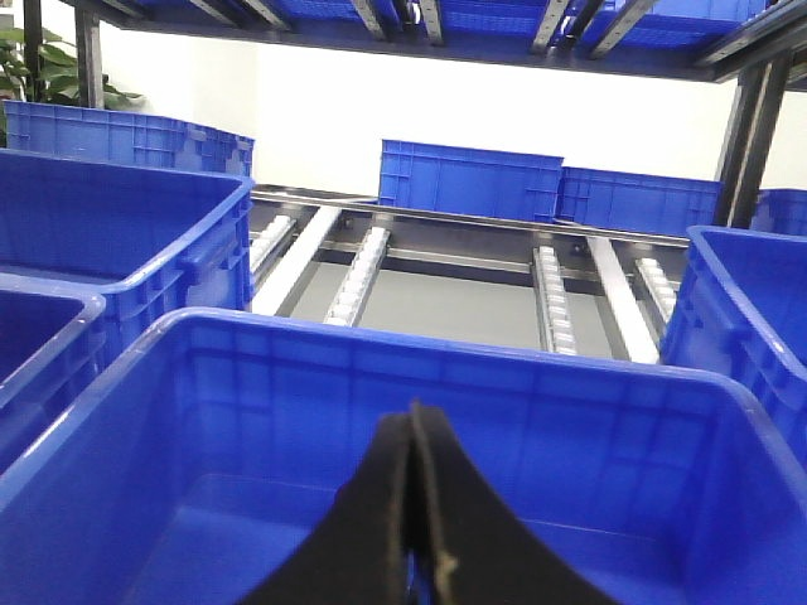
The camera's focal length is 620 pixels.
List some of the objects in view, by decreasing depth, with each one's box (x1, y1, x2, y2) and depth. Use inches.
1. blue plastic bin: [750, 189, 807, 236]; 72.0 in
2. blue plastic bin: [557, 168, 720, 236]; 70.3 in
3. blue plastic bin: [4, 101, 255, 175]; 60.8 in
4. blue plastic bin: [380, 140, 562, 222]; 58.7 in
5. metal roller conveyor rack: [251, 188, 687, 363]; 42.2 in
6. blue plastic bin: [0, 151, 252, 362]; 32.6 in
7. blue plastic bin: [662, 227, 807, 468]; 22.1 in
8. blue plastic bin: [0, 310, 807, 605]; 20.9 in
9. blue plastic bin: [0, 275, 105, 474]; 19.7 in

